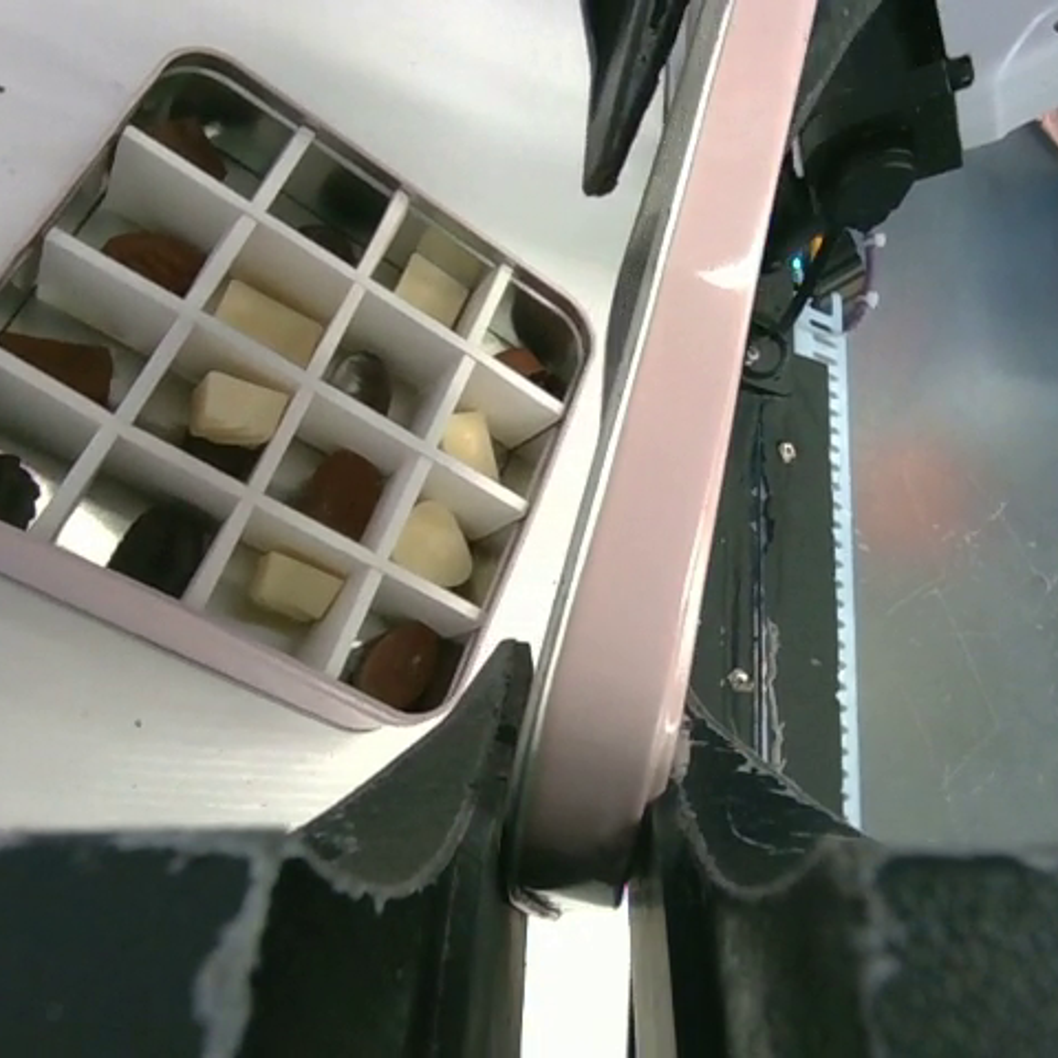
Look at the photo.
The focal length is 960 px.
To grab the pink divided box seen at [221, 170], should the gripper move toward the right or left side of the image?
Left
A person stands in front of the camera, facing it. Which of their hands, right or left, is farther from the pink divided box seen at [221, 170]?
Left
